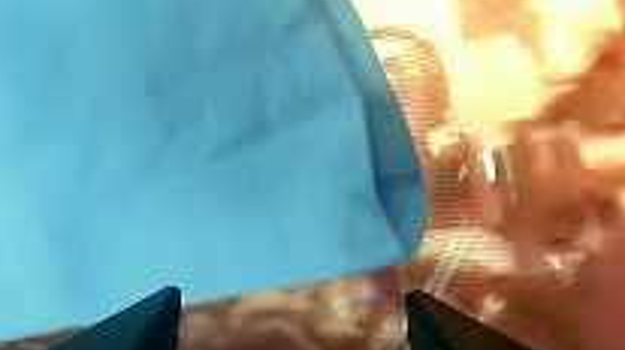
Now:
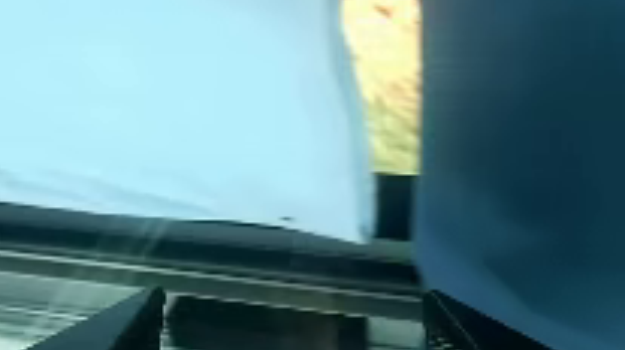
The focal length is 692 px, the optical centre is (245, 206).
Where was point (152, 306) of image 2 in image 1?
on the gripper
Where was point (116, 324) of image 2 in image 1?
on the gripper
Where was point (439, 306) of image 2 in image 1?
on the gripper
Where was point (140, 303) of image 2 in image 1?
on the gripper
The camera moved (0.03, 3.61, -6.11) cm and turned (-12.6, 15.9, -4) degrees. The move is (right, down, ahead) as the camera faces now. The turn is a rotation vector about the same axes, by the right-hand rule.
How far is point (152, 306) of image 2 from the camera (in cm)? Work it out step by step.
Match in image 1: it moves with the camera, so can't triangulate
Depth: about 15.8 cm
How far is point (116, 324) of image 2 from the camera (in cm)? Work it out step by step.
Match in image 1: it moves with the camera, so can't triangulate
Depth: about 14.0 cm
